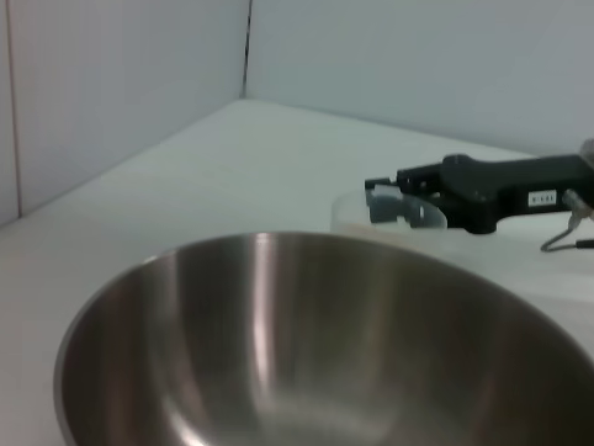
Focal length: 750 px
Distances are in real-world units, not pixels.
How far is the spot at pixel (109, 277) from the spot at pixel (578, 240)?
approx. 0.371 metres

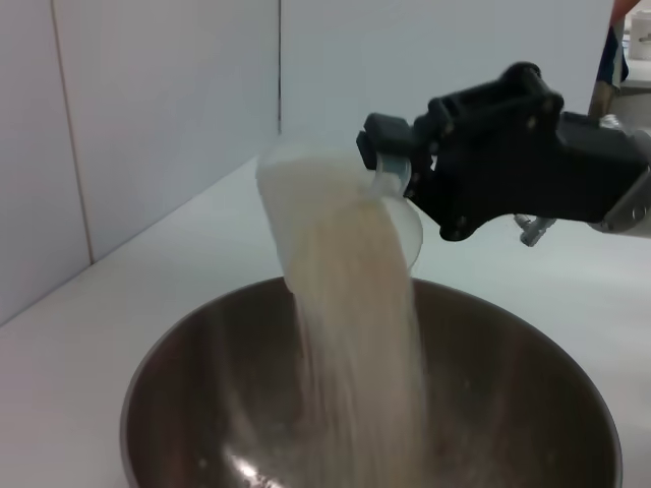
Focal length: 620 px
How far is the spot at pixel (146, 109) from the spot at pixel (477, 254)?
approx. 0.346 metres

